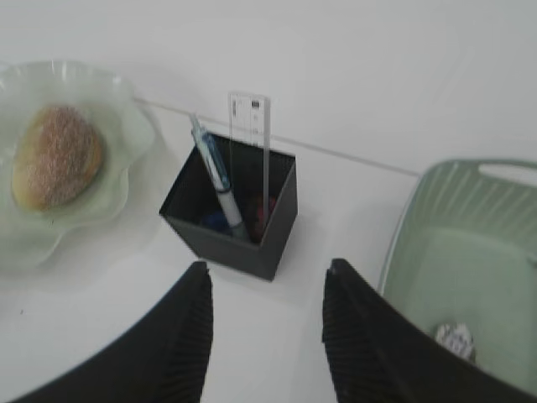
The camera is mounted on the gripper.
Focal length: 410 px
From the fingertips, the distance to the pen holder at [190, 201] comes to 19.7 centimeters.
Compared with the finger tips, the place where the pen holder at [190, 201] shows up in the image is higher.
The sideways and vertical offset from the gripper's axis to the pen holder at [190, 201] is 5.3 centimeters to the left and 6.5 centimeters down.
